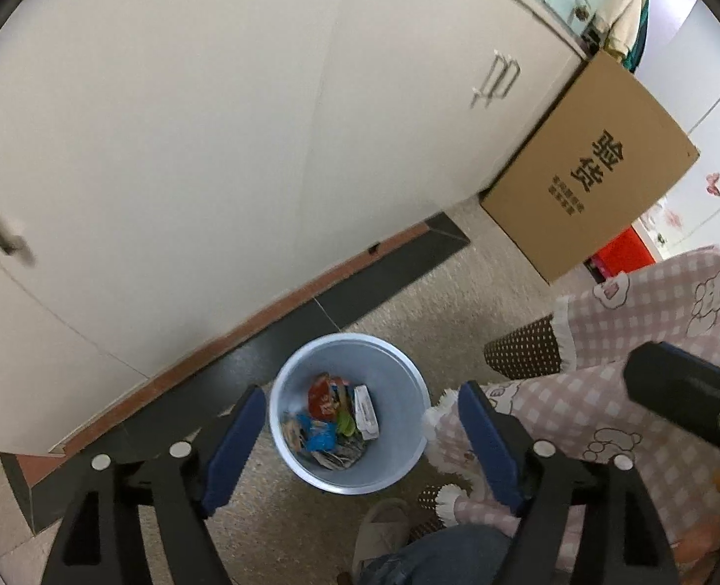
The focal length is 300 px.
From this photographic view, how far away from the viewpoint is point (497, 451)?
7.2cm

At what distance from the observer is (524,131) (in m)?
0.793

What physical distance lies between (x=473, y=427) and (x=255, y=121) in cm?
31.2

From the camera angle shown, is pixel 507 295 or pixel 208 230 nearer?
pixel 208 230

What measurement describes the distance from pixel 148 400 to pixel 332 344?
18.64 inches

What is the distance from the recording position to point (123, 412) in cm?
49.3

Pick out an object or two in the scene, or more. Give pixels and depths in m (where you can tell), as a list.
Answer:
- pale blue bin [410,378]: 0.474 m
- blue snack packet [320,433]: 0.544 m
- white packet [366,413]: 0.592 m
- cardboard box [590,171]: 0.719 m
- red wrapper [322,398]: 0.581 m
- pink checked cloth [655,324]

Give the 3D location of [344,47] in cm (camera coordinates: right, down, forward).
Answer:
(-1.6, -25.3, 23.7)

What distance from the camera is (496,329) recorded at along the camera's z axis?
2.895ft

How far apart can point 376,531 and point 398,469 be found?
265 millimetres

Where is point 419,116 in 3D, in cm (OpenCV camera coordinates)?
(9.6, -28.8, 42.9)

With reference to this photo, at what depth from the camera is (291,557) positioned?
474 mm

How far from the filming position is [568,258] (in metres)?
0.940

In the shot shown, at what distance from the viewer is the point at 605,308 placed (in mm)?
291

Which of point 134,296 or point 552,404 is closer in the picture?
point 552,404

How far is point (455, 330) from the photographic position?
0.840m

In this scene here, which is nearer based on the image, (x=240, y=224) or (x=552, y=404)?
(x=552, y=404)

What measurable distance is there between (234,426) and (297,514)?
63.9 centimetres
